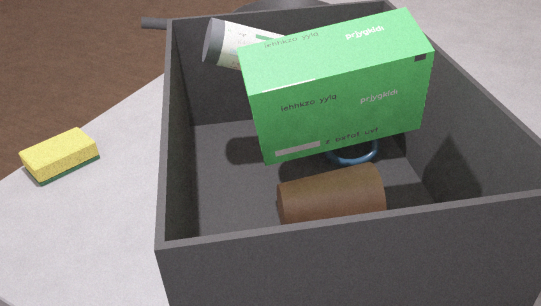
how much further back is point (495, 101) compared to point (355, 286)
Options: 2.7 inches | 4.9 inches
2.7 inches
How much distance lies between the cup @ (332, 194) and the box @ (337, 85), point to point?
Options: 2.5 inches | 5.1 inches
5.1 inches
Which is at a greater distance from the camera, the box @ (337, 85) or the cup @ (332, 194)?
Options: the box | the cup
the cup
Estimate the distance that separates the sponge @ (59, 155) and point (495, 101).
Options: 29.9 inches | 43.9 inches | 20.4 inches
20.4 inches
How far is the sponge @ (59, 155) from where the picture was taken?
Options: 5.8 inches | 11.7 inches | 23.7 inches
23.7 inches
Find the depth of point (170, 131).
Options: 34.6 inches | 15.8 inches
15.8 inches
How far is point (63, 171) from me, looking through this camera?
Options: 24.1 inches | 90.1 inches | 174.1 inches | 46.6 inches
24.1 inches
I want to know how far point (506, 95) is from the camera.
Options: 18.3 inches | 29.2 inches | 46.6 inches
29.2 inches
